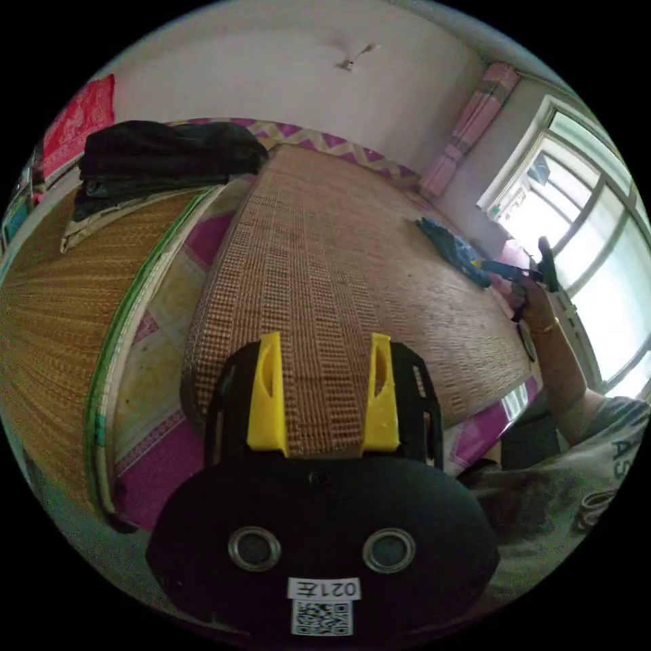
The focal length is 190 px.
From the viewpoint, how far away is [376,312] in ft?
1.040

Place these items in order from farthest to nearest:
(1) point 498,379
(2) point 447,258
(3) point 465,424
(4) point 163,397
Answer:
1. (2) point 447,258
2. (1) point 498,379
3. (3) point 465,424
4. (4) point 163,397

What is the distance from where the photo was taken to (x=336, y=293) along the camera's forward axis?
12.02 inches

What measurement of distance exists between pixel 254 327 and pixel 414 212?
1175mm

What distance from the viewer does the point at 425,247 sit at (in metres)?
0.624

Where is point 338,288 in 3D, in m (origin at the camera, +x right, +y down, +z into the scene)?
(0.017, -0.072, 0.315)

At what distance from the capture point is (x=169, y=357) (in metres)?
0.179

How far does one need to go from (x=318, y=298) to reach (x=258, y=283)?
0.091 metres

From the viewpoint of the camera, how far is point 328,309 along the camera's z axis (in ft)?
0.926

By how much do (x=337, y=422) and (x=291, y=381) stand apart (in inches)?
2.69

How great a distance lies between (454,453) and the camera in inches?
9.20

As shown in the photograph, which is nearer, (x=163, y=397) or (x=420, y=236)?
(x=163, y=397)

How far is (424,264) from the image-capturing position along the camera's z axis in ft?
1.708

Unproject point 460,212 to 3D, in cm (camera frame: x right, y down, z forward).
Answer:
(127.7, -115.6, 139.0)

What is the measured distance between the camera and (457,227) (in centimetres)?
144.3

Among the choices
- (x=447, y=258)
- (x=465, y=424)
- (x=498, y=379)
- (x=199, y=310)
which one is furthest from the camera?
(x=447, y=258)

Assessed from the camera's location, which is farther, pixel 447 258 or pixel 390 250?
pixel 447 258

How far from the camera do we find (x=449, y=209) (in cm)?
147.9

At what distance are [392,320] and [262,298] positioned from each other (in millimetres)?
215

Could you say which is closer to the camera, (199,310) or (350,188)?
(199,310)

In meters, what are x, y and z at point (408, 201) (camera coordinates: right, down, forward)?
(0.582, -0.950, 1.138)

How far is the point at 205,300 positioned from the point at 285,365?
13.4 centimetres

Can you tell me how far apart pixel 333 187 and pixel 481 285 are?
758 millimetres
